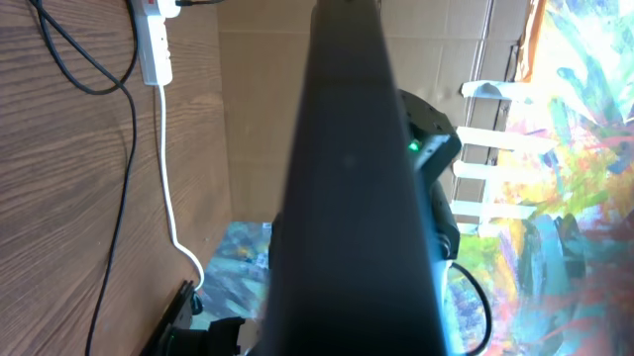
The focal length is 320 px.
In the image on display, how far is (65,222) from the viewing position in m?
0.36

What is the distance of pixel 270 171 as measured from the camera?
1030 mm

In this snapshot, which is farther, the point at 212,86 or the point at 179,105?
the point at 212,86

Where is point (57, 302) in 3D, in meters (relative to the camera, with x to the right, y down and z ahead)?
(-0.285, 0.136, 0.349)

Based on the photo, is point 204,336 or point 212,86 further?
point 212,86

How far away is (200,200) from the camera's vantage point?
2.545ft

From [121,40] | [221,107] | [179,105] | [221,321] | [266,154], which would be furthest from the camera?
[266,154]

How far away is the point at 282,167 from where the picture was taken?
1.03 m

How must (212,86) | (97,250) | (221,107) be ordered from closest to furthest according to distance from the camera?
(97,250) → (212,86) → (221,107)

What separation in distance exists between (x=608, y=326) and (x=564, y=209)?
22.51 inches

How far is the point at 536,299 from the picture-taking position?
3.990ft

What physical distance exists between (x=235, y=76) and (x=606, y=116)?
1144mm

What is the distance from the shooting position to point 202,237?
31.41 inches

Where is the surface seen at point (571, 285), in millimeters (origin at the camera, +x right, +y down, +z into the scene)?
(946, 399, 1189)

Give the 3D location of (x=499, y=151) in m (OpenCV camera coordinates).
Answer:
(0.585, -0.087, 1.030)

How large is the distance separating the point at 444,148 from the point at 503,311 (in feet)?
4.22

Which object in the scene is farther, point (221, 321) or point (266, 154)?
point (266, 154)

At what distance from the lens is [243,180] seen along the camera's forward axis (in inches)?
40.85

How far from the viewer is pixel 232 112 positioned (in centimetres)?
96.5

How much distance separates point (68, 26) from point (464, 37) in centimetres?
92.2

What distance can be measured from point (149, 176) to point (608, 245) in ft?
4.83

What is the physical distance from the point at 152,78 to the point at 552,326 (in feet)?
5.20

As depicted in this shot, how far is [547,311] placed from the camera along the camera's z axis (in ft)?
4.04
